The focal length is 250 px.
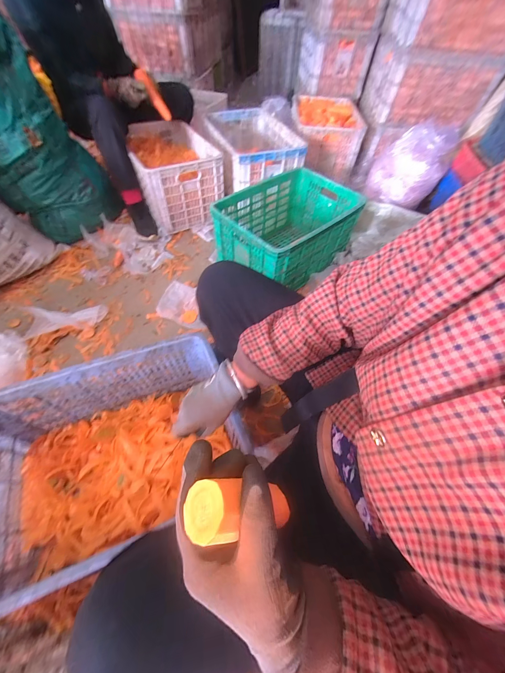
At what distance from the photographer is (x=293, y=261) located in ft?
2.789

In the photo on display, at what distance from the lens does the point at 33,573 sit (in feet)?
1.696

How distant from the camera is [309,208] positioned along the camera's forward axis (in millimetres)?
1135

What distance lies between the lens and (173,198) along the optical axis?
1078mm

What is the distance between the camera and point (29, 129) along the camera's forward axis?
0.826 m

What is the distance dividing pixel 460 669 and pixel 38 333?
1.087 meters

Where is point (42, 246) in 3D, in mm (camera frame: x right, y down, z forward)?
(-863, -372, 1032)

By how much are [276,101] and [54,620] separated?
8.361ft

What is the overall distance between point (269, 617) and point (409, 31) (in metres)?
1.845

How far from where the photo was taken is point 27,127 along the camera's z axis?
32.19 inches

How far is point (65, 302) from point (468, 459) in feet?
3.887

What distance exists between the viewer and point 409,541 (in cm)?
20.8

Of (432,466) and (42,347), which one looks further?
(42,347)

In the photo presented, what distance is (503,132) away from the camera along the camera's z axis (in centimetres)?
87.3

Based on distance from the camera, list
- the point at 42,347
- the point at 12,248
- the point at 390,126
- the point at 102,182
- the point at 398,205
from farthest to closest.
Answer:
the point at 390,126 → the point at 102,182 → the point at 398,205 → the point at 12,248 → the point at 42,347

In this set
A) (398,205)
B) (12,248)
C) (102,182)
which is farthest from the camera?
(102,182)

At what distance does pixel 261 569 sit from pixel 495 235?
0.282 m

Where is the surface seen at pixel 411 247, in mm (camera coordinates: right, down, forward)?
(159, -89, 251)

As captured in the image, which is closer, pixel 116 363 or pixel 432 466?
pixel 432 466

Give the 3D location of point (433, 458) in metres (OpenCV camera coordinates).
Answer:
(0.138, 0.093, 0.191)

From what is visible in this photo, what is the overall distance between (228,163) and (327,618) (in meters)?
1.451

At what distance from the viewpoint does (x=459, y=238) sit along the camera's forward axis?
18.7 centimetres

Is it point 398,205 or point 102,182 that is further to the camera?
point 102,182
